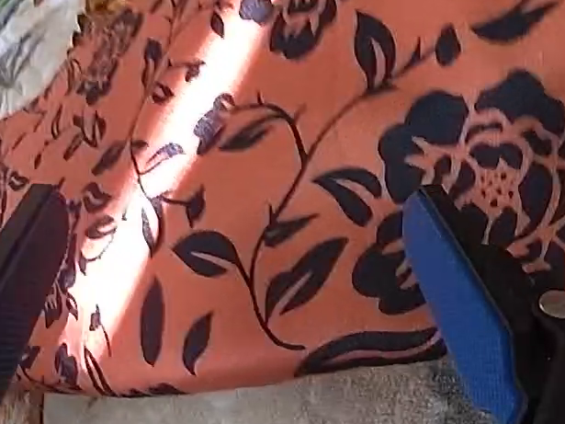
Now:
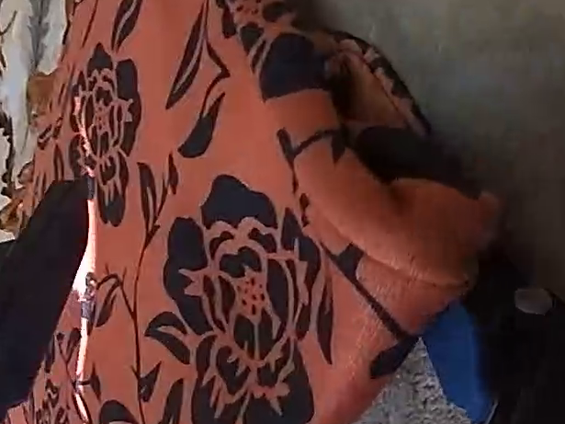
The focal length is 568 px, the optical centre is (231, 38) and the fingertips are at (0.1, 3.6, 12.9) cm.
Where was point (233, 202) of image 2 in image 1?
[520, 98]
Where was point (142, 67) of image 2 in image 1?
out of view
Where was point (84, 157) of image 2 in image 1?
out of view
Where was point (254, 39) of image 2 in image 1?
out of view
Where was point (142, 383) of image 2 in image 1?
[276, 226]
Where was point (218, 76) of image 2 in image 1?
out of view
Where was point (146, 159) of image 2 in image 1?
[378, 14]
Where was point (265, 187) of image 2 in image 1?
out of view
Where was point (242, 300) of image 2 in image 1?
[482, 190]
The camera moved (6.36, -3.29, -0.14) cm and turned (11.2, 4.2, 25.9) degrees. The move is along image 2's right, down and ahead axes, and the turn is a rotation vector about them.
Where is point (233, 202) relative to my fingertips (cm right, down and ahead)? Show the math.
In image 1: (520, 98)
Lens distortion: too large to triangulate
Depth ≈ 12.9 cm
Right of the camera = (x − centre x) × depth ÷ focal length = (233 − 231) × 12.9 ÷ 568 = 0.0 cm
Down from the camera = (y − centre y) × depth ÷ focal length = (202 − 38) × 12.9 ÷ 568 = 3.7 cm
Offset = (right, down, depth) − fingertips = (0.0, 3.7, 12.9) − (0.1, 3.6, 12.9) = (-0.1, 0.1, 0.0) cm
Between the fingers? yes
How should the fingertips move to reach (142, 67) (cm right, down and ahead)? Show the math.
In image 1: out of view, so can't triangulate
Depth ≈ 19.6 cm
Right of the camera = (x − centre x) × depth ÷ focal length = (142 − 231) × 19.6 ÷ 568 = -3.1 cm
Down from the camera = (y − centre y) × depth ÷ focal length = (67 − 38) × 19.6 ÷ 568 = 1.0 cm
Offset = (right, down, depth) − fingertips = (-3.1, 1.0, 19.6) − (0.1, 3.6, 12.9) = (-3.2, -2.6, 6.7) cm
Between the fingers? no
